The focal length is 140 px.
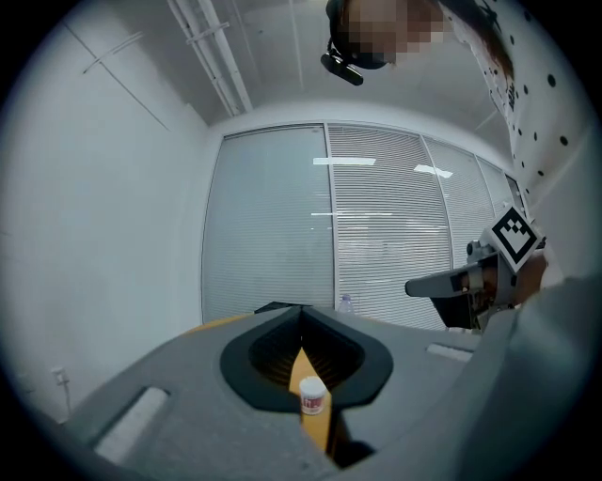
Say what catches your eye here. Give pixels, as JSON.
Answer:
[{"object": "white lid", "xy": [313, 384]}, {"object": "cotton swab container", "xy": [313, 403]}]

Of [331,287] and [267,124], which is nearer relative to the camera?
[331,287]

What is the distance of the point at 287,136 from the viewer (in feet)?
3.957

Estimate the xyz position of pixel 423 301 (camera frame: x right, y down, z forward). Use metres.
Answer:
(1.000, 0.504, 0.866)

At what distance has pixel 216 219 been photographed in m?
1.114

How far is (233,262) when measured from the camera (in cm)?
104.3

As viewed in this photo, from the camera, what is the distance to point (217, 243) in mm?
1077

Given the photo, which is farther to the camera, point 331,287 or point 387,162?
point 387,162

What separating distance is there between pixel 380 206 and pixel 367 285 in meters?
0.621

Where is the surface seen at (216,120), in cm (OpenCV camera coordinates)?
(-104.6, -150.3, 133.1)

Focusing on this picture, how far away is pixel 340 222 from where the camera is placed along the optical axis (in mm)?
1027

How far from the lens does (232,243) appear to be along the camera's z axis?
1.068 m

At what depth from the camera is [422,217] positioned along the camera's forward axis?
976 mm

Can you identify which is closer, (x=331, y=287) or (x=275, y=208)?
(x=331, y=287)

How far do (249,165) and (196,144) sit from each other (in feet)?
2.375

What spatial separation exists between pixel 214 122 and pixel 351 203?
6.278ft

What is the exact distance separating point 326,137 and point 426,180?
1.044m

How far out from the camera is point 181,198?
100.6 cm
